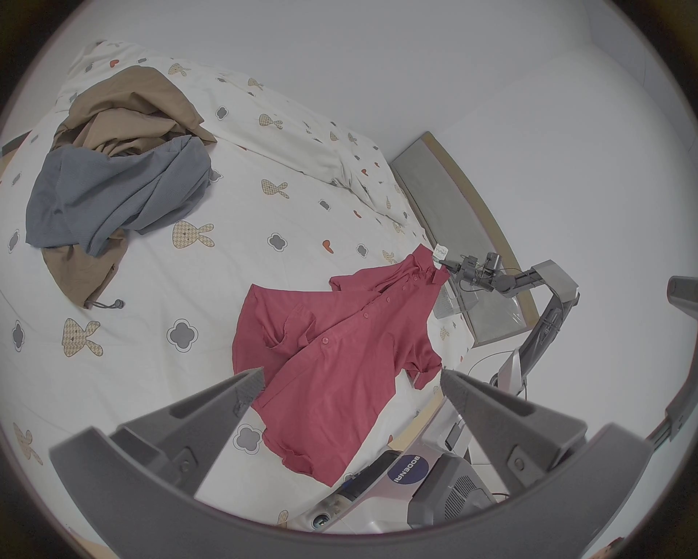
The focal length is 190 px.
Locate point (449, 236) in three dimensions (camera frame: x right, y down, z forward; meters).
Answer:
(0.636, -0.282, 1.092)

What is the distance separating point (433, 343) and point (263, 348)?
0.625 m

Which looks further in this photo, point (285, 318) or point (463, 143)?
point (463, 143)

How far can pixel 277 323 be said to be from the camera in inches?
12.64

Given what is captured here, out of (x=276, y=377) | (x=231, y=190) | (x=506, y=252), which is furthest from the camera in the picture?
(x=506, y=252)

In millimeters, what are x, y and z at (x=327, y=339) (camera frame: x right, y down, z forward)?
(-40, 104, 328)

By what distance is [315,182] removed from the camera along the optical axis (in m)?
0.606

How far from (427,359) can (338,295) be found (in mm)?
345

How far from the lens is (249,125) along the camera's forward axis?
0.432 metres

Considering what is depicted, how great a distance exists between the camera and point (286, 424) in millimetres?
234

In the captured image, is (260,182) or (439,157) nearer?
(260,182)

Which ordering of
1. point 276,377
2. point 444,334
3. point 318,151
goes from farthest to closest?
point 444,334 → point 318,151 → point 276,377

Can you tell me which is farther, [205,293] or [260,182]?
[260,182]

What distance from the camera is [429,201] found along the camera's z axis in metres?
1.172

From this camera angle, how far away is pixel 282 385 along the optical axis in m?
0.247

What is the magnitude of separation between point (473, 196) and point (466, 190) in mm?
60

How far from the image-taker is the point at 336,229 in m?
0.567

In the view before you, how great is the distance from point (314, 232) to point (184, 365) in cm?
41.6

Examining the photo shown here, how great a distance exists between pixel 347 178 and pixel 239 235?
48.8 cm

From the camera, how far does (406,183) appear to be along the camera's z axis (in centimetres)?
129.4

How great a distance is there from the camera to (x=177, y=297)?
23.1cm

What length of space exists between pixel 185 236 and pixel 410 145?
1569 millimetres

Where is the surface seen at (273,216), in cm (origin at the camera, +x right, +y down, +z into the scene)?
(-18.5, -15.5, 42.7)
